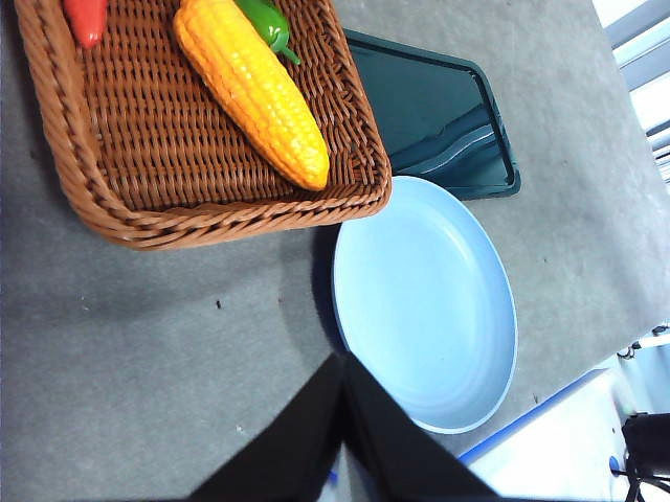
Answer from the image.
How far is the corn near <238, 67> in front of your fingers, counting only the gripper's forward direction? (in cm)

about 20.4 centimetres

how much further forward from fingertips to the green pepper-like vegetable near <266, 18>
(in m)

about 0.249 metres

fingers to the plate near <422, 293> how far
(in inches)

about 11.2 inches

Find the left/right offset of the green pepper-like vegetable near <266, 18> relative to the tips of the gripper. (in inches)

2.1 inches left

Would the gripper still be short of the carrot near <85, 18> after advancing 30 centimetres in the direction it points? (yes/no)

no

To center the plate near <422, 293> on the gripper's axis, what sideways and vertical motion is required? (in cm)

6.6 centimetres right, 10.2 centimetres down

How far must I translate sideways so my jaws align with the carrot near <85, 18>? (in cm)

14.1 centimetres left

